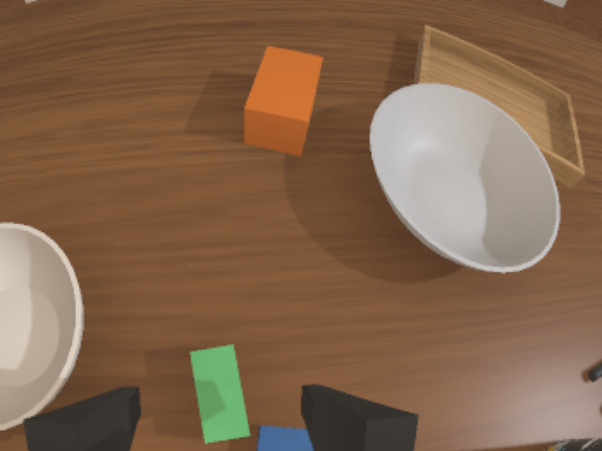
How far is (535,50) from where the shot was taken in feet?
1.351

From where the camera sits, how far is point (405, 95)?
0.885ft

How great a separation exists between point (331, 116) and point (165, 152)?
125mm

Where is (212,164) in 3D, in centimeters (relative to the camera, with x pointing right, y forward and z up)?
(-5.9, 26.8, 4.2)

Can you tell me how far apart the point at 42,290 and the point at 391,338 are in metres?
0.212

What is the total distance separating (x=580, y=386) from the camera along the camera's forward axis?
0.234m

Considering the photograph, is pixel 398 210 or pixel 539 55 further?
pixel 539 55

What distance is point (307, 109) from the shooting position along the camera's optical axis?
25.4 centimetres

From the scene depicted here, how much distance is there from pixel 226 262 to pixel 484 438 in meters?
0.193

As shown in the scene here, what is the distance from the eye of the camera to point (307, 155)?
0.923ft

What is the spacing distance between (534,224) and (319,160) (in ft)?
0.517

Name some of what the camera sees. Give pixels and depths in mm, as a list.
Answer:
- block (219,393): 180 mm

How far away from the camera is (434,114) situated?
0.288 m

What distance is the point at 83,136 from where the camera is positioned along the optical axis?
0.267 metres

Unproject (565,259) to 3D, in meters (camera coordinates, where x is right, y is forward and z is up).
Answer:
(0.211, 0.279, -0.020)

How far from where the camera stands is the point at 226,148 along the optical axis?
275 millimetres
